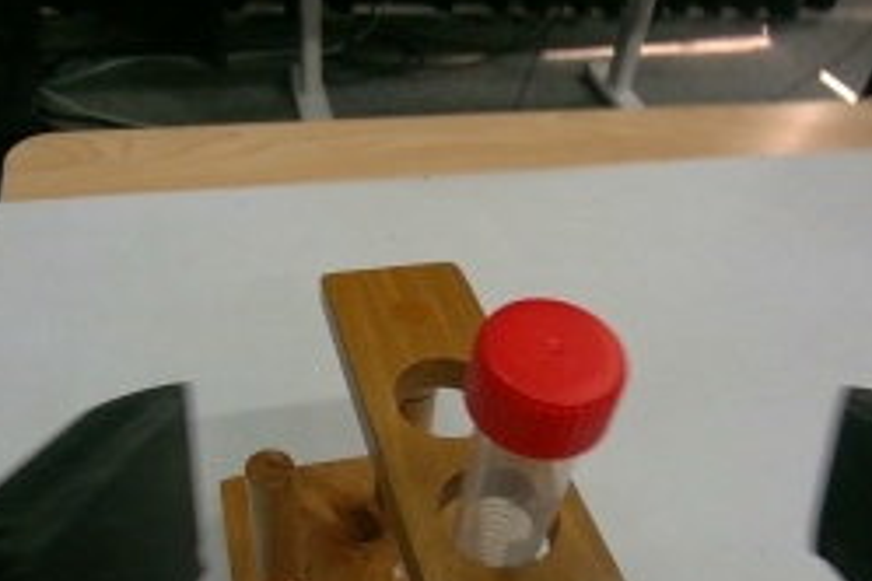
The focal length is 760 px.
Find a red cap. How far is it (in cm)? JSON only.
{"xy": [548, 369], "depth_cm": 9.7}
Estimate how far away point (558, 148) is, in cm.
45.1
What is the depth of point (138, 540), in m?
0.077
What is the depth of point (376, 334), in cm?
16.9
